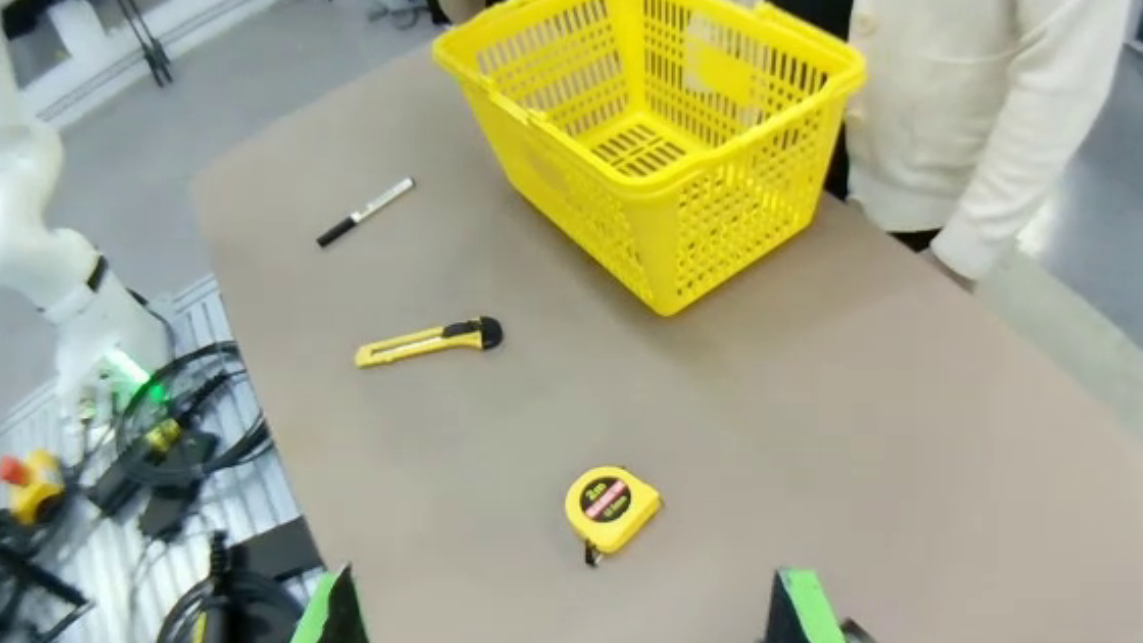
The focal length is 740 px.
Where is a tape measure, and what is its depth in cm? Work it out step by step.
Location: (609, 501)
Endpoints: (579, 534), (635, 478)
Size in pixels = √((635 − 579)² + (534 − 478)²) = 79 px
True size ≈ 5.9 cm
Distance from the camera = focal length × true size / size in pixels = 740 × 5.9 / 79 = 55.3 cm
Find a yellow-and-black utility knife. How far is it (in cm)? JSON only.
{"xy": [482, 331], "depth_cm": 67.8}
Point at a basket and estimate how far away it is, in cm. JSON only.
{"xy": [664, 117], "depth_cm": 81.9}
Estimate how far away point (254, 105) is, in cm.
300.3
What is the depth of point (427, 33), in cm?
304.0
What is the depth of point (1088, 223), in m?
1.763
